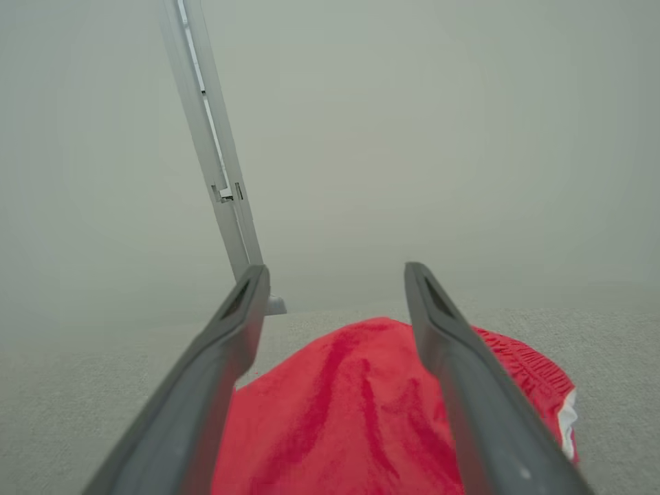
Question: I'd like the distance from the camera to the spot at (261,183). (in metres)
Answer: About 0.674 m.

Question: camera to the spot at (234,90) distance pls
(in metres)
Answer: About 0.615 m.

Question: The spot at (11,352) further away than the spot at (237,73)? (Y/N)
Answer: N.

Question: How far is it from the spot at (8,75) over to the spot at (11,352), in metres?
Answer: About 0.536 m.

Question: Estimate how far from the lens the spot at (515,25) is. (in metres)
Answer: About 0.545 m.

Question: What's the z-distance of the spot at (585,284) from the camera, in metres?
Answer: About 0.429 m.

